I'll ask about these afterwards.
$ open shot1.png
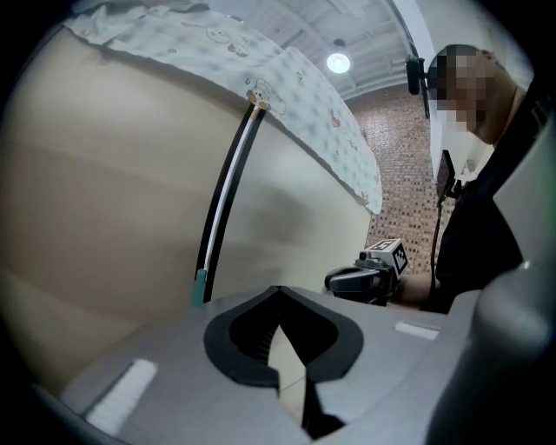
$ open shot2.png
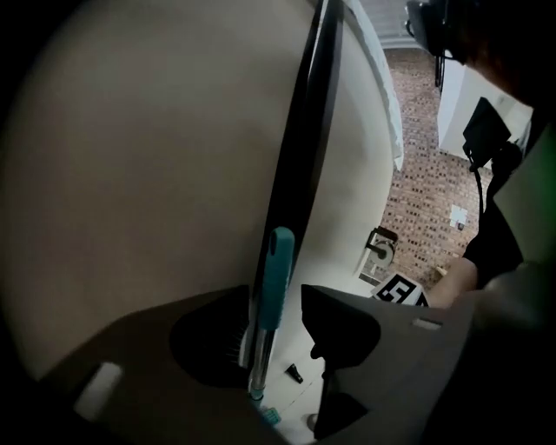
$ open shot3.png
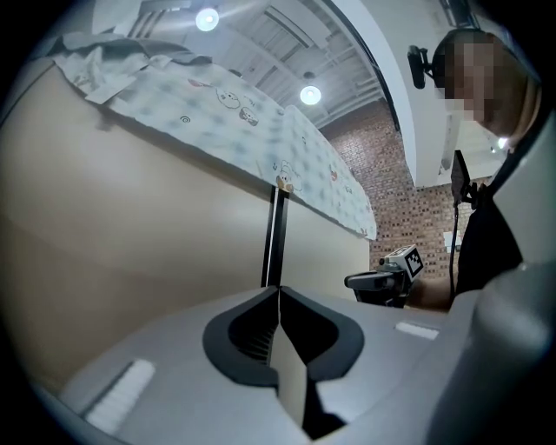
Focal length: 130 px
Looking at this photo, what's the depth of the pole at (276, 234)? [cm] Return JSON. {"answer_cm": 30.1}
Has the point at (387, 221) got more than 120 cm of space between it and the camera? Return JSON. {"answer": true}
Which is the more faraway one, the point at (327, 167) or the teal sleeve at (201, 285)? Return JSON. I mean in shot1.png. {"answer": "point at (327, 167)"}
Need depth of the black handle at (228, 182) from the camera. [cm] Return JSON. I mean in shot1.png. {"answer_cm": 24.0}
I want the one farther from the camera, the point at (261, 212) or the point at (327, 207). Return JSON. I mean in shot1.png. {"answer": "point at (327, 207)"}
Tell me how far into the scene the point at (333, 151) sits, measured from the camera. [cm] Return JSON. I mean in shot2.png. {"answer_cm": 11.1}
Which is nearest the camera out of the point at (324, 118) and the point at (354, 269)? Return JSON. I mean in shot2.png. {"answer": "point at (324, 118)"}
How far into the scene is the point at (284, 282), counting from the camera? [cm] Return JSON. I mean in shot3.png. {"answer_cm": 28.7}
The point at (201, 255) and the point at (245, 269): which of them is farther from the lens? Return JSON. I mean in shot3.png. {"answer": "point at (245, 269)"}
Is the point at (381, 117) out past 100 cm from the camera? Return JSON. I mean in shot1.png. {"answer": true}
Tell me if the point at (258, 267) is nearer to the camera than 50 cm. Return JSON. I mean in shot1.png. {"answer": true}
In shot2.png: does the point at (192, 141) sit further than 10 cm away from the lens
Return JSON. {"answer": false}
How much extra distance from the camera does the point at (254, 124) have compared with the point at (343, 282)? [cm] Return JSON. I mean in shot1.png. {"answer_cm": 4.1}
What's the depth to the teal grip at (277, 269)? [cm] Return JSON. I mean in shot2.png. {"answer_cm": 9.3}
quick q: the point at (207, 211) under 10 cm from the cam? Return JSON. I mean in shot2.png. {"answer": true}
